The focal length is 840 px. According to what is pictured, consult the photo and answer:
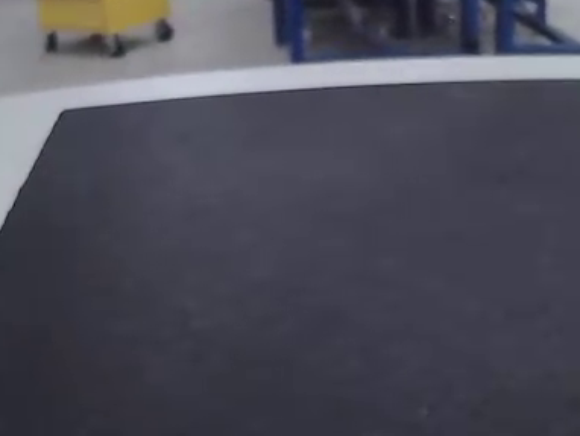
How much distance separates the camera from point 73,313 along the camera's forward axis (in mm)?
535

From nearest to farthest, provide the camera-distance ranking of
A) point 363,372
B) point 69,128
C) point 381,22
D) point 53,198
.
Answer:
1. point 363,372
2. point 53,198
3. point 69,128
4. point 381,22

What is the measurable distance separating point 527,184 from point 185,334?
1.121ft

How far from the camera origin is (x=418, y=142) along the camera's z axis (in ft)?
2.613

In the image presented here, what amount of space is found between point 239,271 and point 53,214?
0.199 m

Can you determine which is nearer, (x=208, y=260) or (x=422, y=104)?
(x=208, y=260)

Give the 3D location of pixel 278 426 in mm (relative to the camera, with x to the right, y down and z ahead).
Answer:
(-6, 107, 422)

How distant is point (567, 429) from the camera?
15.81 inches

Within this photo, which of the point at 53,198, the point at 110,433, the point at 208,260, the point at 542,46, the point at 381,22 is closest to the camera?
the point at 110,433

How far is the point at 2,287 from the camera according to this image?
57.1 centimetres

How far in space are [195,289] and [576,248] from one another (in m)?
0.275

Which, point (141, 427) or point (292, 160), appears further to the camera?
point (292, 160)

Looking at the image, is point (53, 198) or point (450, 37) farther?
point (450, 37)

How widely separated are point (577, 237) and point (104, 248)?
1.171ft

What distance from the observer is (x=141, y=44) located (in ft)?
15.572

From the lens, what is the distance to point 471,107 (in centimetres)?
88.8

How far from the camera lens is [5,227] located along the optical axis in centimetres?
66.8

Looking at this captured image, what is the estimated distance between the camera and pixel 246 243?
0.616 meters

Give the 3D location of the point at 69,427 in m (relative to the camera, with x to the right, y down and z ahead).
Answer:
(-0.119, 0.111, 0.426)

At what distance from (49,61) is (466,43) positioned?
2380mm

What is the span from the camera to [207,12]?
549.9cm

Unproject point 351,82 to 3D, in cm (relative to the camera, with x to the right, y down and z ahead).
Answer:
(7.4, -16.3, 100.0)

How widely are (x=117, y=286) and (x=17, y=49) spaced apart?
4.870 meters
